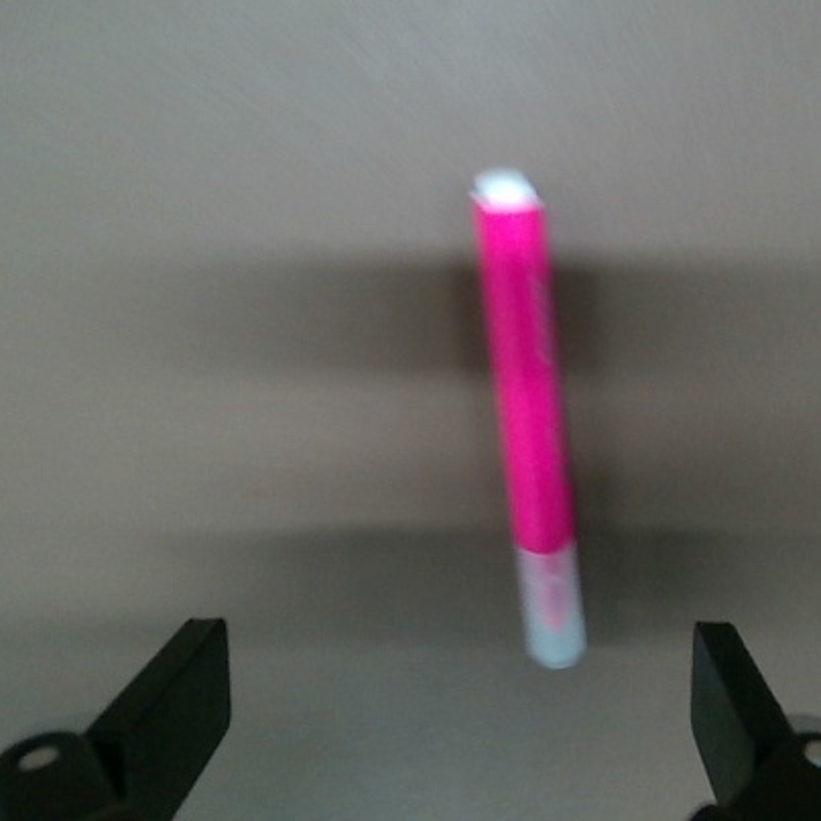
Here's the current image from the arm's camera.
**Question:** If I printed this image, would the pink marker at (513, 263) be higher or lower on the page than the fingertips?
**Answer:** In the image, the pink marker at (513, 263) appears higher than the fingertips.

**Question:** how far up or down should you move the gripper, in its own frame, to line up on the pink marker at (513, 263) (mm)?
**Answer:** Shift 79 millimetres up.

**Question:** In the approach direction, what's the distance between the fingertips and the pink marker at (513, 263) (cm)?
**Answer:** 3.2 centimetres ahead.

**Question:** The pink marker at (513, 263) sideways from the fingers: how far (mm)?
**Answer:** My estimate is 10 millimetres to the right.

